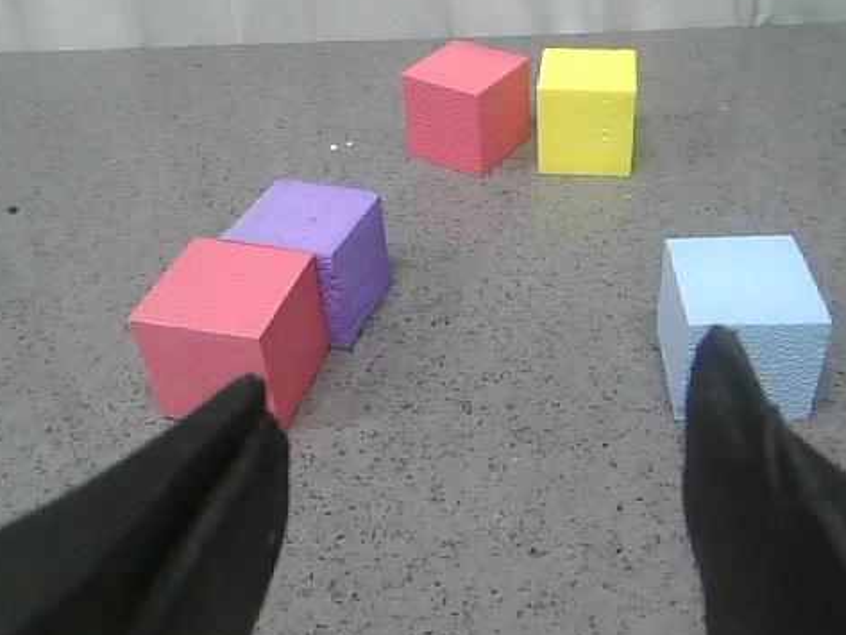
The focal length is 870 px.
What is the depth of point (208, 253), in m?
0.409
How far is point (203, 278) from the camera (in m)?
0.394
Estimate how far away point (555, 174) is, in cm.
57.2
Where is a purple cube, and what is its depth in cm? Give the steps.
Pixel: (333, 222)
Edge pixels: (270, 187), (381, 296)
Apparent span = √((381 − 270)² + (296 − 187)²) = 156 px
True span ≈ 8.1 cm
Depth = focal length × true span ÷ apparent span = 870 × 8.1 ÷ 156 = 45.2 cm
